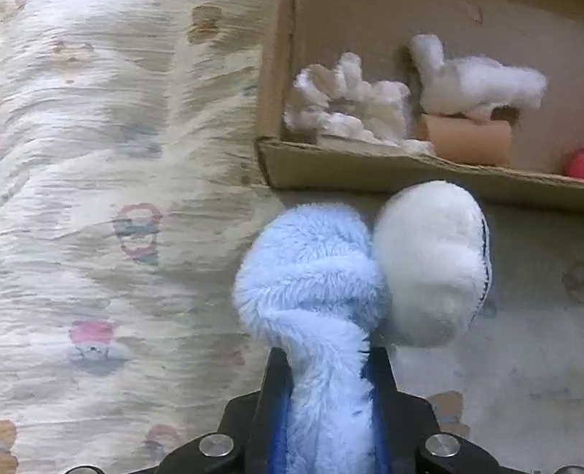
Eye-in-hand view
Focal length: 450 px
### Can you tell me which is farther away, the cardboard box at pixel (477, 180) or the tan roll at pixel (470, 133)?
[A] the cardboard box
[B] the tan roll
[B]

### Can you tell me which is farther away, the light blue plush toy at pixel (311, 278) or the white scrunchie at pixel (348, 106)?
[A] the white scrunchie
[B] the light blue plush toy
[A]

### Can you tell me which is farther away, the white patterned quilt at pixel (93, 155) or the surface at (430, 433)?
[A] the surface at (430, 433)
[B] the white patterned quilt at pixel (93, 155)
[B]

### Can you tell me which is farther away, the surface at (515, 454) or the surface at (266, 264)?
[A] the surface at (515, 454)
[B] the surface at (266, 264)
[A]

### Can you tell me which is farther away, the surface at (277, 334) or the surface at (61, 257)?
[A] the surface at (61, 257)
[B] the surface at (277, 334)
[A]

